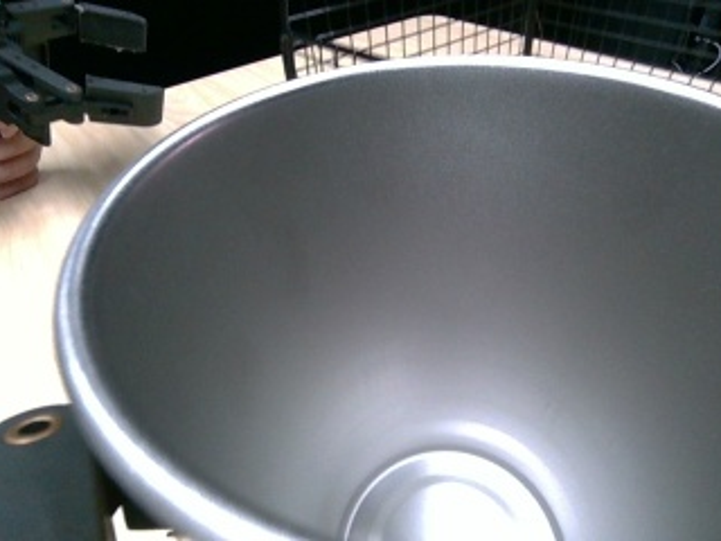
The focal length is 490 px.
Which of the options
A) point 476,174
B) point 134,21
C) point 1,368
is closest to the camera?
point 476,174

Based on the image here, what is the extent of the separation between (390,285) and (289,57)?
6.19 inches

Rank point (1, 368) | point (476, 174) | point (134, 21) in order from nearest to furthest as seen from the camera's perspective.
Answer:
point (476, 174) → point (1, 368) → point (134, 21)

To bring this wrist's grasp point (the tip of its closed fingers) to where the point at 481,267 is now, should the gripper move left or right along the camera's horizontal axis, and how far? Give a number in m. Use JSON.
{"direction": "right", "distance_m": 0.024}

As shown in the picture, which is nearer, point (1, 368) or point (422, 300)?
point (422, 300)

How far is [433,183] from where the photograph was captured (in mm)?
152

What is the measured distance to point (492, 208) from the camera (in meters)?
0.151

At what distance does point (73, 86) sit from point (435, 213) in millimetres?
233

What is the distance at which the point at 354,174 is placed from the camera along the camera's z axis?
14.8 cm

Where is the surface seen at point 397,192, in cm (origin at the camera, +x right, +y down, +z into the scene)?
(1.2, -2.5, 15.5)

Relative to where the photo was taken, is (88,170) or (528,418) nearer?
(528,418)

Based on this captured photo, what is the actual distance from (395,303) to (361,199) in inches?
1.48

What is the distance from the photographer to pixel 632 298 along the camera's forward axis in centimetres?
12.4

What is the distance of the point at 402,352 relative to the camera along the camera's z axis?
0.169 m

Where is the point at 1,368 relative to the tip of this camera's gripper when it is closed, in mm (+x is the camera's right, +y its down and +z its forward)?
(-178, 36, 118)

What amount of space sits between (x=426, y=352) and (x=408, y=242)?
0.039 meters

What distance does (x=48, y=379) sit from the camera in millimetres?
221

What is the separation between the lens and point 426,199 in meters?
0.155

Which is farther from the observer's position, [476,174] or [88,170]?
[88,170]

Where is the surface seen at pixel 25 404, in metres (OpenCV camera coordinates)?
(-0.139, 0.056, 0.212)

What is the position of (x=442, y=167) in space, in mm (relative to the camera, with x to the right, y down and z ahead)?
(26, -32, 149)

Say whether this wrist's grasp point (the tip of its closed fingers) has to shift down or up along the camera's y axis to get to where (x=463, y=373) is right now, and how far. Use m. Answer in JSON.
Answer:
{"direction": "down", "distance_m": 0.027}

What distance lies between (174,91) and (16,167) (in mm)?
185

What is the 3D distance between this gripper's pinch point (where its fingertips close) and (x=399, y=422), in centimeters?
7.4

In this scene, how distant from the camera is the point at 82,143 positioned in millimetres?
411

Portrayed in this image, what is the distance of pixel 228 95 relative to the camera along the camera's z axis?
1.509ft

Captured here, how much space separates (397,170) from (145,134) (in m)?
0.334
